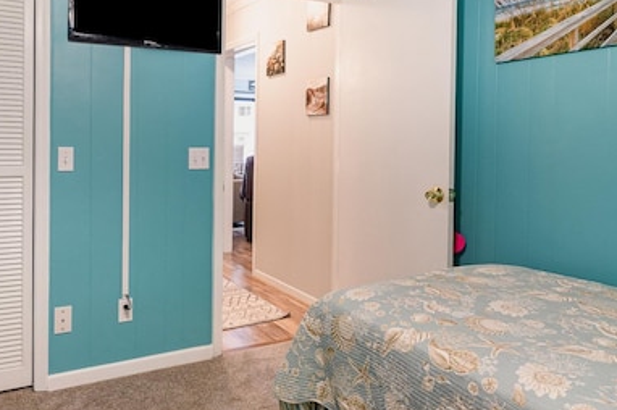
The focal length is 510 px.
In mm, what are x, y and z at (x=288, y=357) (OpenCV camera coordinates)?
(-79, 504, 1779)

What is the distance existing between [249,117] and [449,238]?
251 inches

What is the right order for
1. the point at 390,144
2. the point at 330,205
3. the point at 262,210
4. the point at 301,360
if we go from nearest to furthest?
the point at 301,360, the point at 390,144, the point at 330,205, the point at 262,210

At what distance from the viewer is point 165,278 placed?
264 centimetres

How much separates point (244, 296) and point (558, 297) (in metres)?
2.51

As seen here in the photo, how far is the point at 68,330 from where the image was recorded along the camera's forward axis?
2.38m

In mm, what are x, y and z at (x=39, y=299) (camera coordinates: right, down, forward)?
(-1253, 441, 2281)

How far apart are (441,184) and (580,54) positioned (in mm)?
769

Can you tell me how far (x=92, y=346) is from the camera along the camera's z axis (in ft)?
8.05

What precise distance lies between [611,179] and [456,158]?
28.0 inches

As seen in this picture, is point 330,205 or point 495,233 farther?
point 330,205

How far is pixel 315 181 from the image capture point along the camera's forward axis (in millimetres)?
3689

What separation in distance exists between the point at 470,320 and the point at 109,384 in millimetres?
1770

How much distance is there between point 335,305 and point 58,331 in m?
1.46

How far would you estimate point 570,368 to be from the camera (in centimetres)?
125

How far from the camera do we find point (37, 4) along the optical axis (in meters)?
2.12

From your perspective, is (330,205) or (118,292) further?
(330,205)

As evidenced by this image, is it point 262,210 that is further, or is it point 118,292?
point 262,210

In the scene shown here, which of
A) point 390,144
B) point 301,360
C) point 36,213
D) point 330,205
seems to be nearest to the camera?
point 301,360

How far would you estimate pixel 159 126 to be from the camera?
2510 mm

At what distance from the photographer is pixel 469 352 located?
132cm

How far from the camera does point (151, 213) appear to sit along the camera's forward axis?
100 inches

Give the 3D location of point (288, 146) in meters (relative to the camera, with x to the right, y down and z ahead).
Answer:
(-0.17, -0.46, 3.97)
